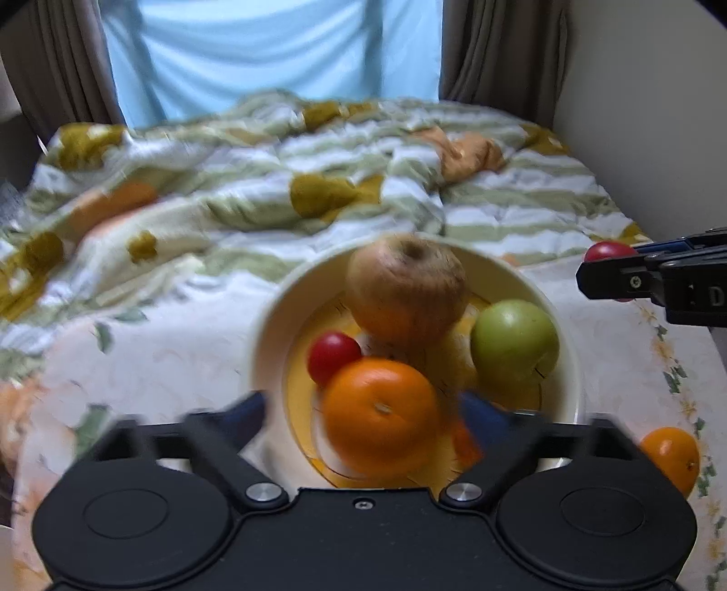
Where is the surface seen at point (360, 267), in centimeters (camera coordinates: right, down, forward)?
(-0.2, -2.7, 18.0)

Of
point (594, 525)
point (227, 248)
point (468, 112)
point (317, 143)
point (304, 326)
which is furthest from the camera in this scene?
point (468, 112)

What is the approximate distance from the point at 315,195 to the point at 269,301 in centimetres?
41.0

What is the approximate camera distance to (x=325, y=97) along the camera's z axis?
110.5cm

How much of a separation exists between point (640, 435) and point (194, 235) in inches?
25.87

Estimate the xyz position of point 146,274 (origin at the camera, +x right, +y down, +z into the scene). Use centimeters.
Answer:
(-38.3, -7.6, 50.6)

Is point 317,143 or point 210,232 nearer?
point 210,232

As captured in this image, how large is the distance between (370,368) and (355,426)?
0.091 ft

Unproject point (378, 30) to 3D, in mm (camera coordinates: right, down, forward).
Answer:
(52, -1054, 912)

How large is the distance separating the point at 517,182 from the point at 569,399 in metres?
0.65

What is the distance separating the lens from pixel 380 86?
1.10 m

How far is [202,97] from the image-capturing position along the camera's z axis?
3.336ft

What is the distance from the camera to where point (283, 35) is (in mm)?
885

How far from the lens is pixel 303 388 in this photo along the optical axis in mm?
196

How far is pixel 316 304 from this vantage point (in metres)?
0.22

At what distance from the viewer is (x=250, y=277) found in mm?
476

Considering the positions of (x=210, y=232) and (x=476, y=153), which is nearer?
(x=210, y=232)

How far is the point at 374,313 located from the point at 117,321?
0.746ft

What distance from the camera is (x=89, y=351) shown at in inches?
8.50

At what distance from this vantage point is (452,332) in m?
0.22

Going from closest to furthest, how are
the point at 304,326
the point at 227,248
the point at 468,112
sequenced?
the point at 304,326 → the point at 227,248 → the point at 468,112

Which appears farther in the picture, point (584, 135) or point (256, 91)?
point (256, 91)

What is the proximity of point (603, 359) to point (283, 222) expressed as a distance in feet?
1.70
